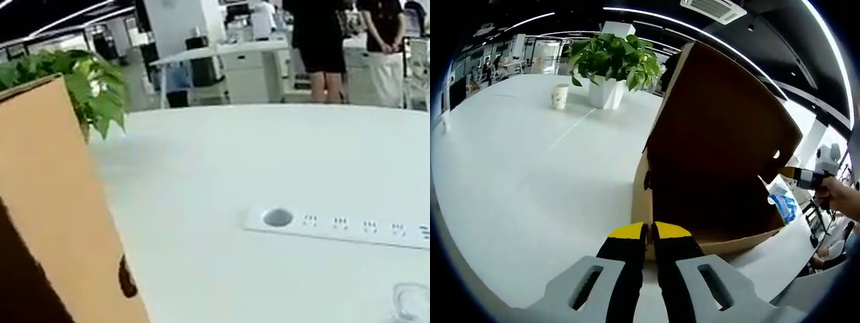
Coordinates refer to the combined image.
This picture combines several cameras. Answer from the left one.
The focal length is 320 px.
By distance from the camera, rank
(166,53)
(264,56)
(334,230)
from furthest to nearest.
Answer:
(166,53)
(264,56)
(334,230)

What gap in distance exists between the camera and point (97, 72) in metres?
0.574

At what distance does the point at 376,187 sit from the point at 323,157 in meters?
0.137

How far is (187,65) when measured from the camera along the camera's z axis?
4.155 meters

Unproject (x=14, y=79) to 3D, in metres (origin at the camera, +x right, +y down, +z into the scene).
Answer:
(-0.319, -0.150, 0.442)

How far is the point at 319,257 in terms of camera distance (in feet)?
1.143

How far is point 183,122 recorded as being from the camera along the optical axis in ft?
3.025

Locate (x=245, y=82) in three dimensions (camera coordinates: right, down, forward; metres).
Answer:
(0.331, -0.793, 3.162)

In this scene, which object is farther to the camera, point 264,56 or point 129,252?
point 264,56

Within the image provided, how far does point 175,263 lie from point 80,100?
34.7 cm

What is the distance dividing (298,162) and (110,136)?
0.575m

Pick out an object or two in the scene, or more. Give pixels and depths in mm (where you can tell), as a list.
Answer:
- shoe box (6, 226)
- power strip (349, 225): 394 mm

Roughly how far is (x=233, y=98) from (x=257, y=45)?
0.618 metres

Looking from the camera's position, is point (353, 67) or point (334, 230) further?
point (353, 67)

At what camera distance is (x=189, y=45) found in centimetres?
518.3

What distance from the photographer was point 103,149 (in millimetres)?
815

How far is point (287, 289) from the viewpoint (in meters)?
0.311

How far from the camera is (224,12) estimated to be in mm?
5958
